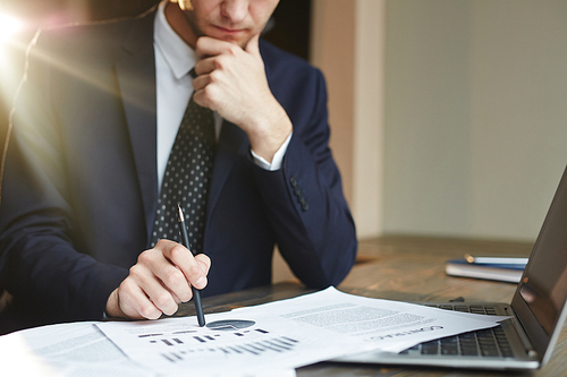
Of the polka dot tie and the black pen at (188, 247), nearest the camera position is the black pen.
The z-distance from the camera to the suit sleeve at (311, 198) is 1084 millimeters.
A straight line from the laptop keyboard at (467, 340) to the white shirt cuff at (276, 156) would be 435 millimeters long.
